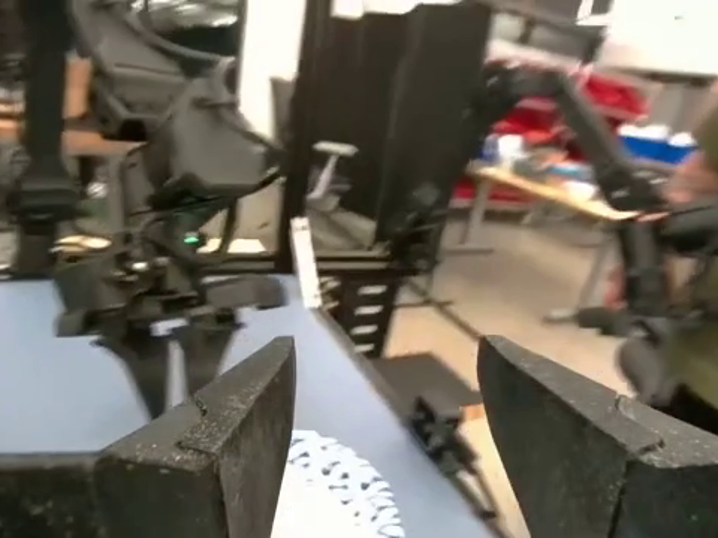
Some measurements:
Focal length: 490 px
The scene depth at the spot at pixel (486,362) is 0.10 m.
The spot at pixel (374,51) has a depth from the camera of 3.40 m.
Seen from the camera, the spot at pixel (127,390) lies at a depth of 0.48 m.
